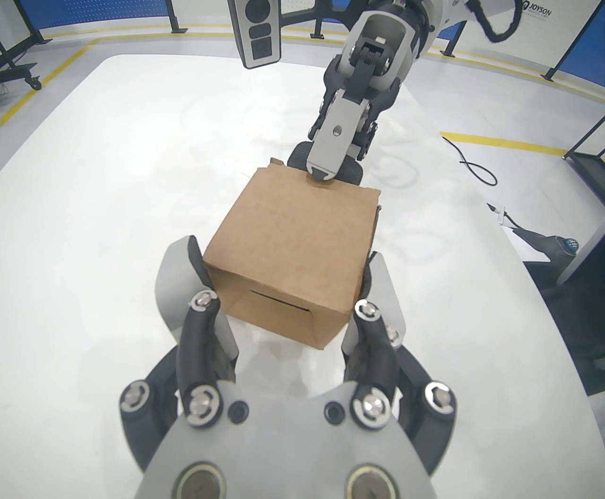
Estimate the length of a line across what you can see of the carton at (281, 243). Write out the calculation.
True span ≈ 7.9 cm
Edges: (222, 221), (362, 275)
Span in pixels = √((362 - 222)² + (275 - 221)²) = 150 px
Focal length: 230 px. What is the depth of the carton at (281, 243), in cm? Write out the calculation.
Depth = focal length × true span / span in pixels = 230 × 7.9 / 150 = 12.1 cm
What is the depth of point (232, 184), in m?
0.250
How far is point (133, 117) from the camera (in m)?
0.299
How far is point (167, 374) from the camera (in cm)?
7.7
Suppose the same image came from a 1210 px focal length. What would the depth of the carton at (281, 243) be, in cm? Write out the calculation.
Depth = focal length × true span / span in pixels = 1210 × 7.9 / 150 = 63.7 cm
